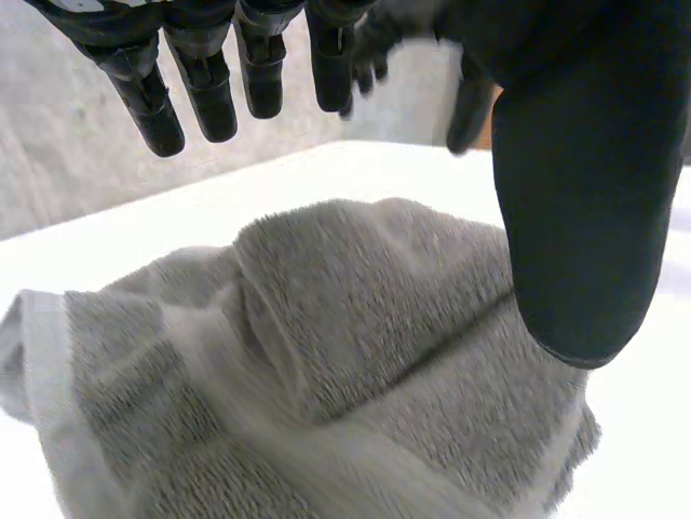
> how far away is the point at (72, 274) from the camera in this shot
Report lengths in centimetres.
46.2
> From this vantage point, how far off is the point at (207, 182)? Report lengths in centimetres.
79.3
> From the camera's point of view, which is nearer: the point at (131, 143) or the point at (278, 145)?
point at (131, 143)
> Give me the depth of the point at (137, 190). Report lengths in centimetres.
73.1
> Determine whether the point at (86, 201) is located at a distance greater than 200 cm from the camera. Return a boolean.
False
